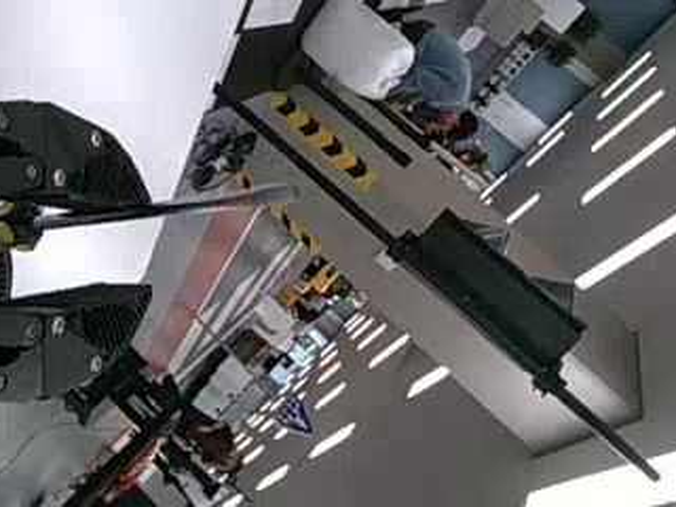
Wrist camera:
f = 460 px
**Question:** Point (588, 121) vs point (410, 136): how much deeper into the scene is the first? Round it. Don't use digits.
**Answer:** seven hundred thirty-six centimetres

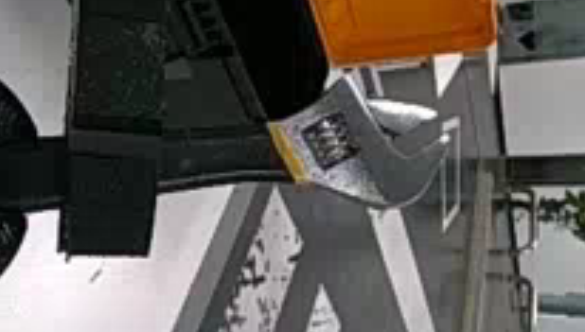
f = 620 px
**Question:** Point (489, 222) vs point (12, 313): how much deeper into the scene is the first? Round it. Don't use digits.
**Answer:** eight hundred centimetres

